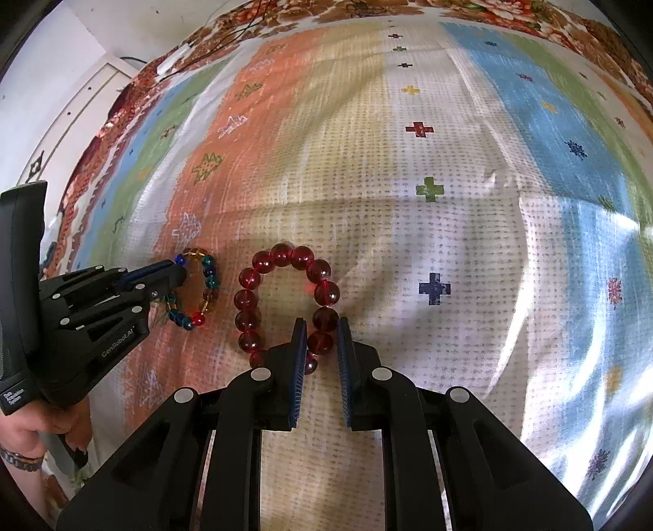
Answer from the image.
What is the distance between the spot at pixel [272, 458] and the colourful striped cloth located at [449, 163], measured point to point?

~0.203 m

Taking 0.06 m as the threshold, is the colourful striped cloth located at [449, 163] beyond it from the camera? True or false?

True

Who is nearer to the camera, the spot at pixel [458, 224] or the spot at pixel [238, 264]?

The spot at pixel [458, 224] sits closer.

